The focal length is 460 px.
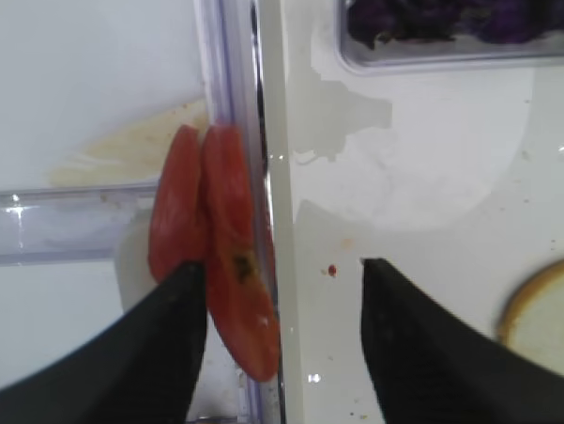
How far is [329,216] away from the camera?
204 millimetres

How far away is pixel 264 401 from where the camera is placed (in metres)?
0.245

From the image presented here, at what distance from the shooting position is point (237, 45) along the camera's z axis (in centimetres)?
17.8

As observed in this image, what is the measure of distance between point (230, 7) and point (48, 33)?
7.1 cm

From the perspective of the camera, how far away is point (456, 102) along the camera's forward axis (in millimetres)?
185

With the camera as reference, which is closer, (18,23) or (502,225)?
(18,23)

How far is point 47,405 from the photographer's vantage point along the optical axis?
6.0 centimetres

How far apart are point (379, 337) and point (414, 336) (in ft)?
0.076

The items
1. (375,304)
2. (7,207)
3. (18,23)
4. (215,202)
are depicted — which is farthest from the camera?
(7,207)

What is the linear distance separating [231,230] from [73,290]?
0.114m

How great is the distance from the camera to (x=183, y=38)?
17.7cm

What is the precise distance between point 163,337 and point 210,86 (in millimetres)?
123

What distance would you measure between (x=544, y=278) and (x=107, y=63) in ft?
0.680

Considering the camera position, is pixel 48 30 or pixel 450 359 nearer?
pixel 450 359

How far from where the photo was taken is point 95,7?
173 millimetres

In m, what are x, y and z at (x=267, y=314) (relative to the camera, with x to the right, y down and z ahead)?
(-0.005, 0.033, 0.151)

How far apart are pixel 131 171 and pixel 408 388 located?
0.491 feet

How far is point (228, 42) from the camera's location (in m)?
0.177

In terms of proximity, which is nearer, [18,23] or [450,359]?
[450,359]

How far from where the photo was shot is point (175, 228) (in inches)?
5.97

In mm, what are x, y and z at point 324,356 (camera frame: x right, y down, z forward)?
(21, 71, 233)

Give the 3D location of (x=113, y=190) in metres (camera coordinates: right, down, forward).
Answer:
(-0.073, -0.009, 0.200)

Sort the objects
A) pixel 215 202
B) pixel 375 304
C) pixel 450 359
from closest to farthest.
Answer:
pixel 450 359 → pixel 375 304 → pixel 215 202
